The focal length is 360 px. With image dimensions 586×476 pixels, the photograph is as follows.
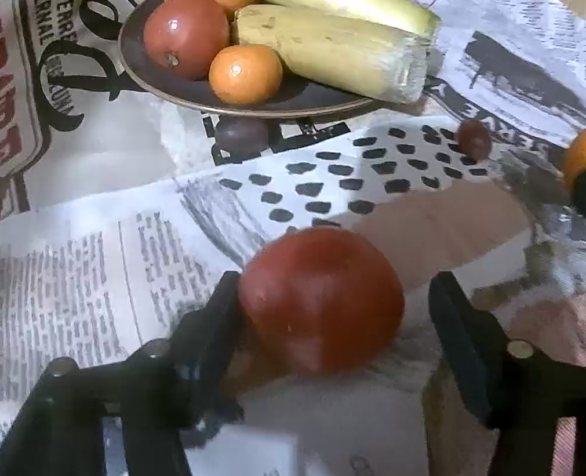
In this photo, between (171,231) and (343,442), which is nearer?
(343,442)

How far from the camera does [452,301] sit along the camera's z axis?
9.6 cm

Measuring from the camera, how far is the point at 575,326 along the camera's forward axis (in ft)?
0.38

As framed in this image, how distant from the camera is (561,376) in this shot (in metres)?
0.06

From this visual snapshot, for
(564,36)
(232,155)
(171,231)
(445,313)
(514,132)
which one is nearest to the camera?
(445,313)

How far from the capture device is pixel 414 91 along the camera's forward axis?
14.5 cm

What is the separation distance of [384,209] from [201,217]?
0.255 ft

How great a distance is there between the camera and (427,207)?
0.493 feet

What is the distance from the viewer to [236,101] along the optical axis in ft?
0.50

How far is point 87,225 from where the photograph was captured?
0.455ft

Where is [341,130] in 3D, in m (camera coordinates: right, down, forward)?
(0.024, -0.055, 0.175)

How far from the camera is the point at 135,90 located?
179 mm

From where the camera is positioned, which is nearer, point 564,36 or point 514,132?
point 514,132

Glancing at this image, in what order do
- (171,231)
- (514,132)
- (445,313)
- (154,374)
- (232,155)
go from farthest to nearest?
1. (514,132)
2. (232,155)
3. (171,231)
4. (445,313)
5. (154,374)

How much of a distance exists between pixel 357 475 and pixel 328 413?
2.4 cm

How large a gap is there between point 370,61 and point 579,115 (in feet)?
0.67

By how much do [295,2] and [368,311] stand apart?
161mm

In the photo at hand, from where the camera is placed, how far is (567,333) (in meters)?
0.12

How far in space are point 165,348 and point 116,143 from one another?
0.402 ft

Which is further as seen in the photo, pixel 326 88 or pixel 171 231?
pixel 326 88

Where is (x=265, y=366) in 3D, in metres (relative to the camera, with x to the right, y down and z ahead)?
(-0.010, 0.044, 0.117)

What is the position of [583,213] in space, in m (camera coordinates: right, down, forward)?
(0.094, -0.005, 0.088)
